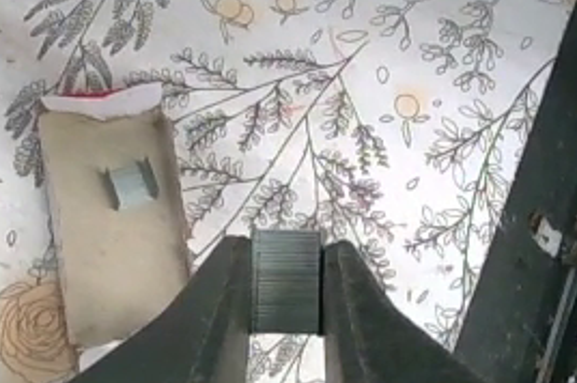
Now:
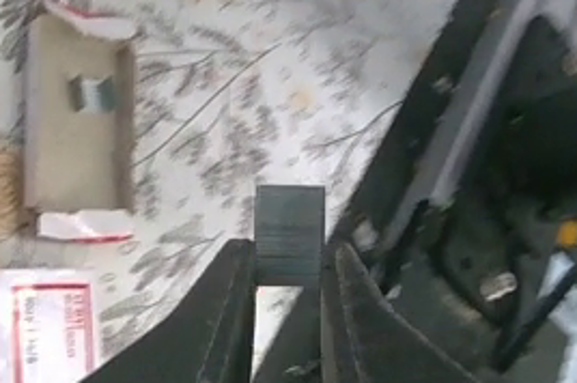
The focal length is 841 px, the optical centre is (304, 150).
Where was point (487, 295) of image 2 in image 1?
out of view
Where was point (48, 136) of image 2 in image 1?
[85, 250]
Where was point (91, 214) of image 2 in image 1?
hidden
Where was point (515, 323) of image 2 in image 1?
out of view
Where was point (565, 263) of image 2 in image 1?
out of view
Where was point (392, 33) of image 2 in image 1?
out of view
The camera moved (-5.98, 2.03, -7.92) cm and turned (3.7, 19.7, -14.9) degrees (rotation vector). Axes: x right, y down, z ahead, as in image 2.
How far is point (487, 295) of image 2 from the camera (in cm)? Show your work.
In image 1: out of view, so can't triangulate
Estimated depth ≈ 40.1 cm
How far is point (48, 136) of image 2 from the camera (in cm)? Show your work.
In image 1: (85, 250)
Lens distortion: small
Corrected for the turn = (85, 250) rotated by (-3.7, -19.7, 14.9) degrees = (-301, 215)
Disparity in x = -301 - 48 = -349 px
Pixels from centre = -301 - 304 = -605 px
Depth = (focal length × move right - pixels from centre × move ahead) / disparity = (841 × (-5.98) - (-605) × (-7.92)) / (-349) = (-5029.18 - 4791.6) / (-349) = -9820.78 / (-349) = 28.1 cm
